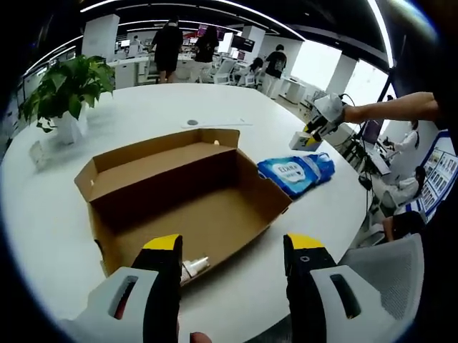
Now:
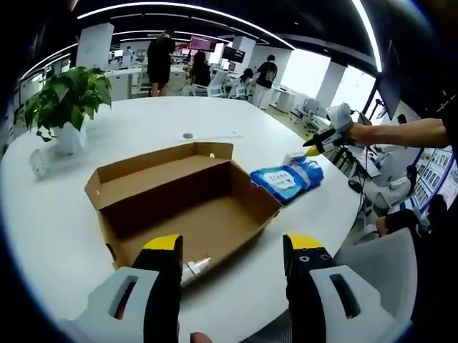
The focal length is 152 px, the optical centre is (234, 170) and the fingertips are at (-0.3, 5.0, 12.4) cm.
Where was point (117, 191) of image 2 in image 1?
[110, 182]
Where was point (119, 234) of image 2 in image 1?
[114, 227]
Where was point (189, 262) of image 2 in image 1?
[185, 262]
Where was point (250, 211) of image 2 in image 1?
[256, 205]
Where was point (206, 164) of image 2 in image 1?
[210, 152]
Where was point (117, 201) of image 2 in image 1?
[111, 191]
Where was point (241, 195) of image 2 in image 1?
[247, 187]
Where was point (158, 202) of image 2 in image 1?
[155, 193]
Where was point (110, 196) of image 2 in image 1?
[104, 186]
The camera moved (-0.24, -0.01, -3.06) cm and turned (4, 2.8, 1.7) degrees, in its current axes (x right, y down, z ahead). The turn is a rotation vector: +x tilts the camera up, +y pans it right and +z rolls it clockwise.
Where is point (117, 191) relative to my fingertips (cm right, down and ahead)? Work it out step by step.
In image 1: (110, 182)
Lens distortion: too large to triangulate
Depth ≈ 21.8 cm
Right of the camera ≈ -21.9 cm
Down from the camera ≈ 4.0 cm
From the fingertips = (right, down, depth) - fingertips = (-21.9, 4.0, 21.8) - (-0.3, 5.0, 12.4) = (-21.6, -1.0, 9.4) cm
Is that point where the fingertips would close? no
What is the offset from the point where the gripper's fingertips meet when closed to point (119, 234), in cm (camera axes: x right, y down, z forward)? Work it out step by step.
In image 1: (114, 227)
Lens distortion: too large to triangulate
Depth ≈ 21.3 cm
Right of the camera ≈ -22.4 cm
Down from the camera ≈ 12.4 cm
From the fingertips = (right, down, depth) - fingertips = (-22.4, 12.4, 21.3) - (-0.3, 5.0, 12.4) = (-22.1, 7.4, 8.9) cm
Is that point where the fingertips would close? no
